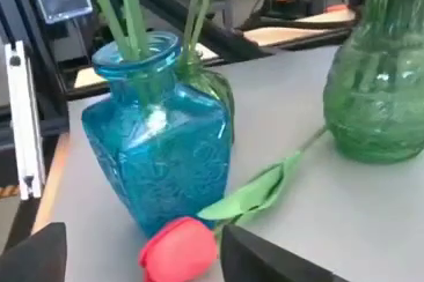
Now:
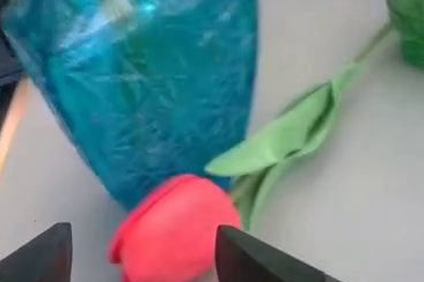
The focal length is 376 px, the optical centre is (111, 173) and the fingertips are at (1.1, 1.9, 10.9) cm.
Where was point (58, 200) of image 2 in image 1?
[96, 225]
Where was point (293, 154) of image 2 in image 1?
[254, 208]
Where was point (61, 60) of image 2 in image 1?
[124, 154]
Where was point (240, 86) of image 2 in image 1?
[220, 168]
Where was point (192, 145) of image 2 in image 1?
[191, 199]
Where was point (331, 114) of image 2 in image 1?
[281, 185]
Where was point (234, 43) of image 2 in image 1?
[217, 147]
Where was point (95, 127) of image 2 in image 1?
[137, 188]
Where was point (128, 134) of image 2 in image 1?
[155, 192]
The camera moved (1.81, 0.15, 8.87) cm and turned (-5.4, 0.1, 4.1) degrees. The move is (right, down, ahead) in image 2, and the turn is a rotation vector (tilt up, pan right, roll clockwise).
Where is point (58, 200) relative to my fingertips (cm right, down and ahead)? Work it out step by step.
In image 1: (96, 225)
Lens distortion: small
With the camera's turn undone = (96, 225) rotated by (5.4, -0.1, -4.1) degrees = (98, 190)
Parallax in x = 98 - 58 = 40 px
Pixels from centre = 98 - 111 = -13 px
Depth = (focal length * move right - pixels from centre * move ahead) / parallax = (376 * 1.81 - (-13) * 8.87) / 40 = (680.56 - (-115.31)) / 40 = 795.87 / 40 = 19.9 cm
Right of the camera = (x - centre x) * depth / focal length = (58 - 111) * 19.9 / 376 = -2.8 cm
Down from the camera = (y - centre y) * depth / focal length = (200 - 173) * 19.9 / 376 = 1.4 cm
From the fingertips = (right, down, depth) - fingertips = (-2.8, 1.4, 19.9) - (1.1, 1.9, 10.9) = (-3.9, -0.5, 9.0) cm
Between the fingers? no
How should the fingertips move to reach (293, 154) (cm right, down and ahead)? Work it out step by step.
In image 1: (254, 208)
Lens distortion: small
With the camera's turn undone = (254, 208) rotated by (5.4, -0.1, -4.1) degrees = (254, 162)
Parallax in x = 254 - 293 = -39 px
Pixels from centre = 254 - 111 = 143 px
Depth = (focal length * move right - pixels from centre * move ahead) / parallax = (376 * 1.81 - 143 * 8.87) / (-39) = (680.56 - 1268.41) / (-39) = -587.85 / (-39) = 15.1 cm
Right of the camera = (x - centre x) * depth / focal length = (293 - 111) * 15.1 / 376 = 7.3 cm
Down from the camera = (y - centre y) * depth / focal length = (154 - 173) * 15.1 / 376 = -0.8 cm
From the fingertips = (right, down, depth) - fingertips = (7.3, -0.8, 15.1) - (1.1, 1.9, 10.9) = (6.2, -2.7, 4.2) cm
Between the fingers? no
